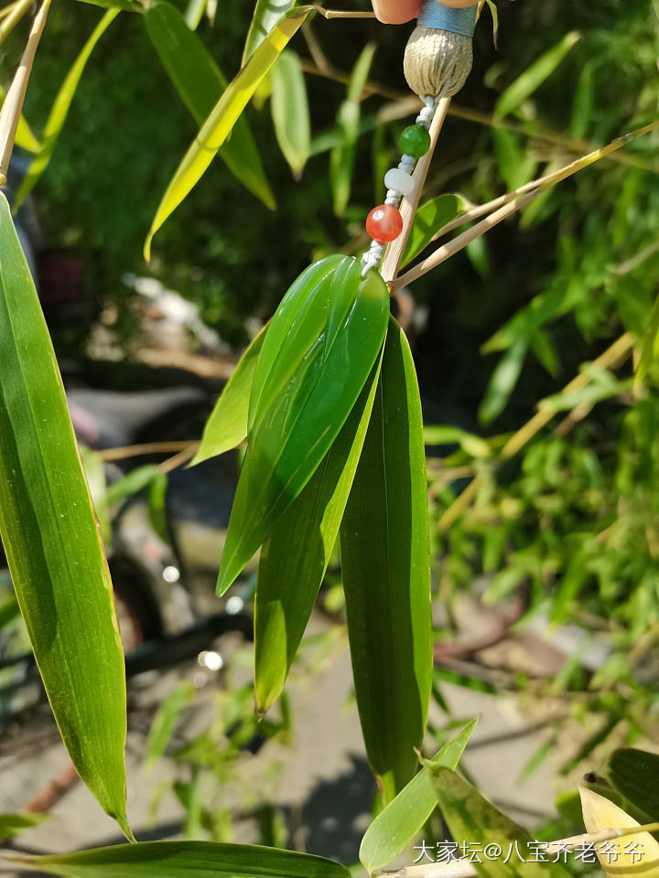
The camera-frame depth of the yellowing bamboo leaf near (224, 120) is 19.1 cm.
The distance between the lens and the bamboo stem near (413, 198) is 18.8 cm.
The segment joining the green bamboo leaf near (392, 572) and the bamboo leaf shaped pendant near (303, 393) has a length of 4.1 cm.
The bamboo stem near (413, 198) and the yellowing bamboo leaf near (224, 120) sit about 3.8 cm from each other.
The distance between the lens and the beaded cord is 19.2 cm.
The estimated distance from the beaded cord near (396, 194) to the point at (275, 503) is 6.1 cm.
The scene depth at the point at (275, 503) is 18.1 cm.
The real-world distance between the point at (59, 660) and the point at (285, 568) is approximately 4.3 cm.
